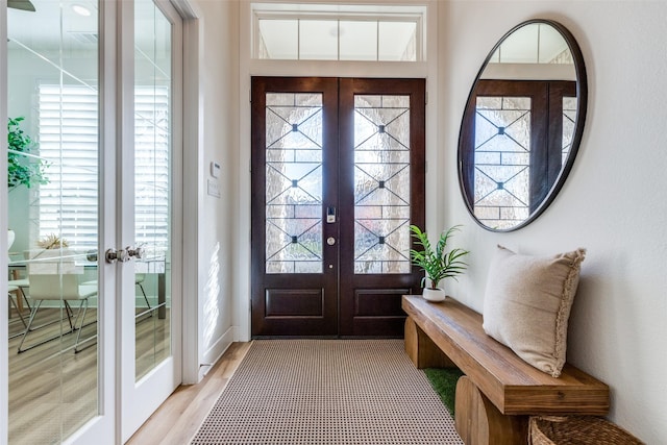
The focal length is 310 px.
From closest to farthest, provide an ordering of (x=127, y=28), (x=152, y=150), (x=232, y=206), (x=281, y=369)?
1. (x=127, y=28)
2. (x=152, y=150)
3. (x=281, y=369)
4. (x=232, y=206)

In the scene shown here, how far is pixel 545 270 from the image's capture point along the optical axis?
126cm

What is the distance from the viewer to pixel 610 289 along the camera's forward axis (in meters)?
1.17

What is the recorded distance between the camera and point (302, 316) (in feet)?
9.00

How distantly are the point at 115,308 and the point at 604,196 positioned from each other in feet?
6.83

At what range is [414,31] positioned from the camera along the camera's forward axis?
9.32 ft

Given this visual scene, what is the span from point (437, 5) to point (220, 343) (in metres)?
3.36

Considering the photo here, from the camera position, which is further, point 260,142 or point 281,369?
point 260,142

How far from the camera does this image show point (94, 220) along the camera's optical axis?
1275 mm

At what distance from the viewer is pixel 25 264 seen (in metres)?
1.01

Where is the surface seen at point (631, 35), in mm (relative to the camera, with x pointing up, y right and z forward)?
(674, 1074, 1124)

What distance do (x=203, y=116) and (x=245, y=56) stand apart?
954mm

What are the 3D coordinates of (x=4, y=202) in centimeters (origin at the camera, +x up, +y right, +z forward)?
(6, -92, 87)

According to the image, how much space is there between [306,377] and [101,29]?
6.97 feet

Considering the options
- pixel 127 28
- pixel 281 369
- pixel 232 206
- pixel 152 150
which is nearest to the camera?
pixel 127 28

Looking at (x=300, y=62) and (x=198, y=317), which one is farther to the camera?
(x=300, y=62)

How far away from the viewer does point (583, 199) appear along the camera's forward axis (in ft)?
4.29

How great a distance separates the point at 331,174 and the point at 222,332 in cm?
158

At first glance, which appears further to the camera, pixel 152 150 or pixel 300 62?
pixel 300 62

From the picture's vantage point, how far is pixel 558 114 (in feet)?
4.75

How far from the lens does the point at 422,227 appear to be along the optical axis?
2791 mm

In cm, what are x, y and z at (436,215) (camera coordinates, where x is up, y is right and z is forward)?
(6, 90, 274)

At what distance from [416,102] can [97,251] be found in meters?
2.56
